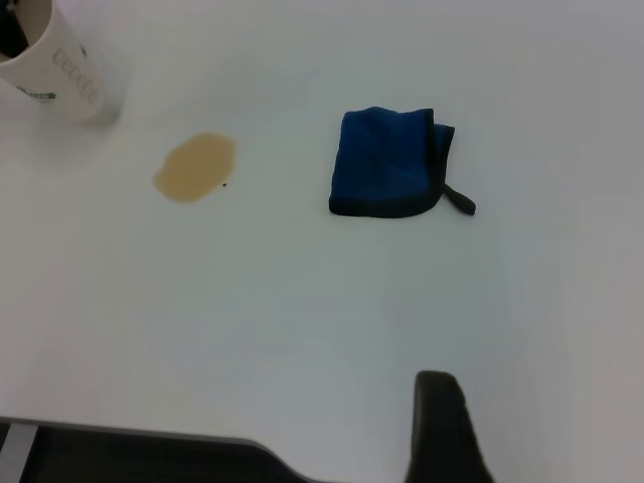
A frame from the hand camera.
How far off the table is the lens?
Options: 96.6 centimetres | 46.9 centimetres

46.9 centimetres

